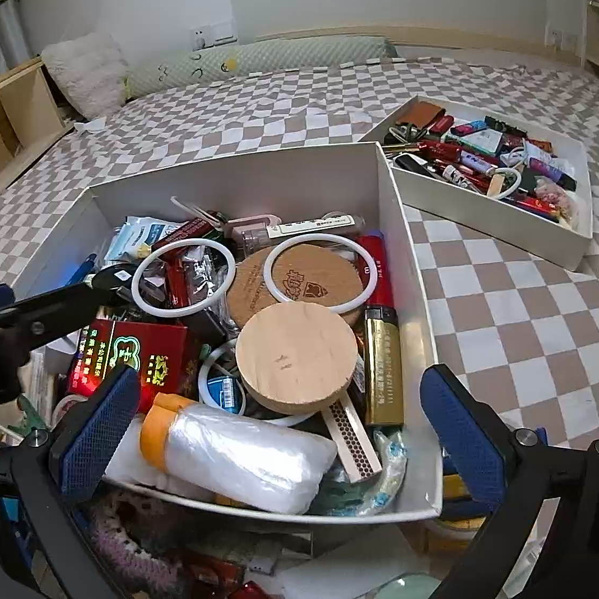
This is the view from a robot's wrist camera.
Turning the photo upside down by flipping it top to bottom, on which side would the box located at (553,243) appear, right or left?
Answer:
right
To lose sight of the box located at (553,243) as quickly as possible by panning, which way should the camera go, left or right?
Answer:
left
